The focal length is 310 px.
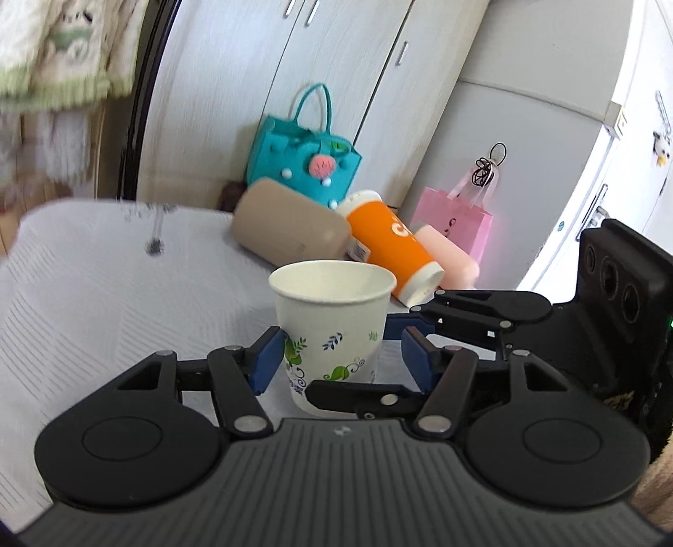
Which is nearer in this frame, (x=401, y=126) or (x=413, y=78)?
(x=413, y=78)

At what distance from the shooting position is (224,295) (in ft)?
0.806

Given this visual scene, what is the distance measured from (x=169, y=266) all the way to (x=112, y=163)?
1.008 meters

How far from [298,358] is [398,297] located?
208 mm

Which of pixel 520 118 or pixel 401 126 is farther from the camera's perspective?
pixel 401 126

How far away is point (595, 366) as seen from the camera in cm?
10.8

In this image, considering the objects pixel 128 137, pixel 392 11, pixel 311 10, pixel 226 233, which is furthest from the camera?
pixel 128 137

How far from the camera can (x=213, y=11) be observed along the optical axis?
0.590 meters

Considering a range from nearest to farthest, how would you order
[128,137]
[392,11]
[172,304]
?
[172,304], [392,11], [128,137]

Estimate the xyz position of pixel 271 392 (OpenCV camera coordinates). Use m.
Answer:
(-0.045, 0.085, 0.188)

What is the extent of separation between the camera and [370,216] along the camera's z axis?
1.149 ft

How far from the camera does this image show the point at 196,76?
2.262 ft

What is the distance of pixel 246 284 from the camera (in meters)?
0.269

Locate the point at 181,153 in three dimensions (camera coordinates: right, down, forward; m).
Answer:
(-0.469, -0.318, 0.800)

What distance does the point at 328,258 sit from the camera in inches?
10.90

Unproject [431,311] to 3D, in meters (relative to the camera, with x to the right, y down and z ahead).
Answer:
(0.057, 0.031, 0.192)

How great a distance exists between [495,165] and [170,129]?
1022 mm

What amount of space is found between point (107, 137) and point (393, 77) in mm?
1017

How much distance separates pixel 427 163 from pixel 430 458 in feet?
4.356

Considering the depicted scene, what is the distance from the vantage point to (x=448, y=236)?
40.23 inches

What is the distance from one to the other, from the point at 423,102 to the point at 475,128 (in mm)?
224

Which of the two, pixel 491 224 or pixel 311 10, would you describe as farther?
pixel 491 224

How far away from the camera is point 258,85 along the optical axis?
788 millimetres
